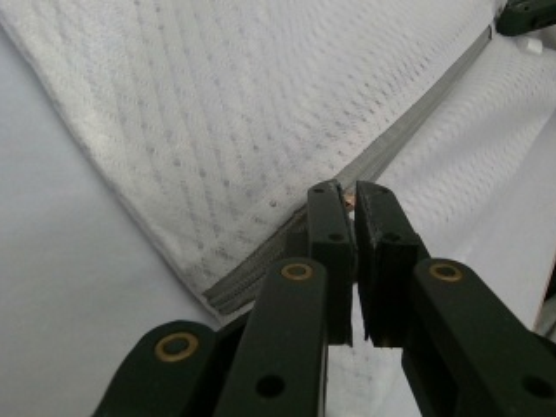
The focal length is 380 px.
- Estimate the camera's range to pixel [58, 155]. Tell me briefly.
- 10.4 centimeters or so.
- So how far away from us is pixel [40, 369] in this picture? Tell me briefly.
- 9.5 centimeters, roughly.
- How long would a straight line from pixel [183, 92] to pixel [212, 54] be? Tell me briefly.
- Roughly 1.9 centimeters in a straight line.
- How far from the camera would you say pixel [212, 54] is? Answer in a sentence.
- Pixel [212, 54] sits about 13.1 centimeters away.
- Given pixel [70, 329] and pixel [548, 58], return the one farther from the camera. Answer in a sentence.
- The more distant is pixel [548, 58].
